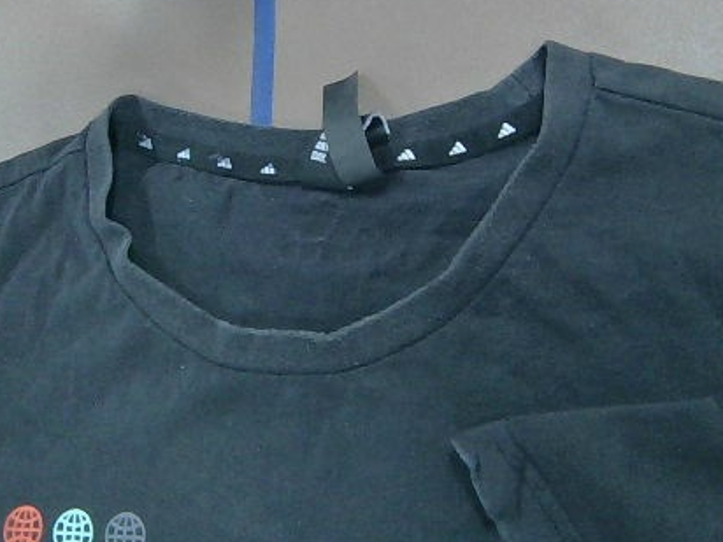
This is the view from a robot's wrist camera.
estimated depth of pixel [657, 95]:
29 centimetres
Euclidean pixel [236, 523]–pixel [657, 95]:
21 centimetres
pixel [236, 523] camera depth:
30 centimetres
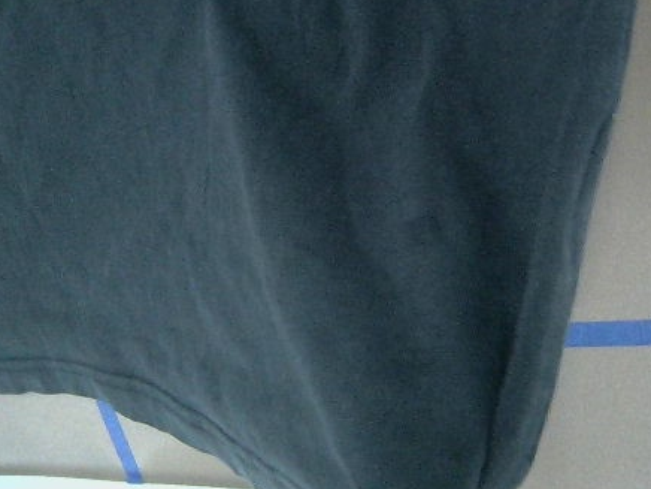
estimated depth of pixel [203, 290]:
29 centimetres
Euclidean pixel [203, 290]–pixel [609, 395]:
16 centimetres
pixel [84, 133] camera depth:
30 centimetres
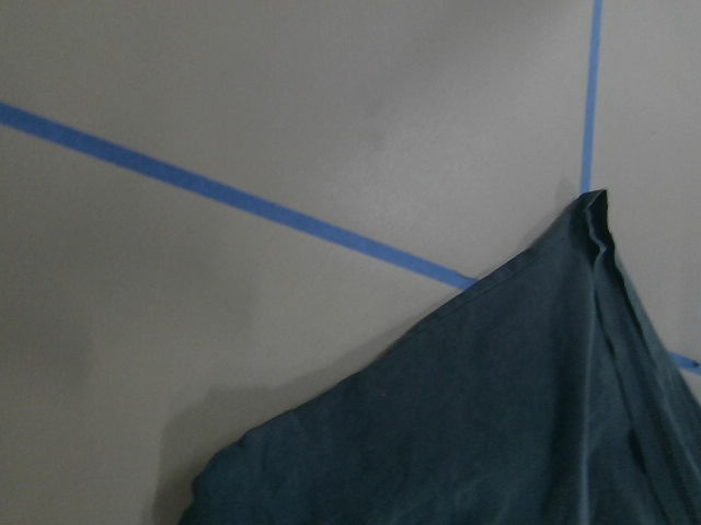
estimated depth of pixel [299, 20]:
30 centimetres
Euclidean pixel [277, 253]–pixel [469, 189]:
14 centimetres
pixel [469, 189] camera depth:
33 centimetres
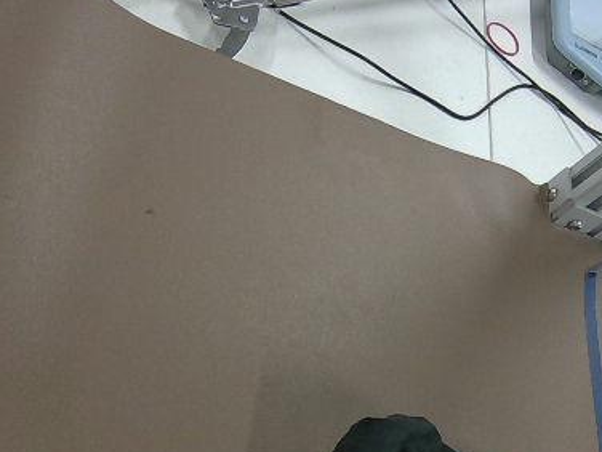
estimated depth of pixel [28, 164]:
35 centimetres
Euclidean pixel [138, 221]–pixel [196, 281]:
4 centimetres
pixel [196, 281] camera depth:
35 centimetres
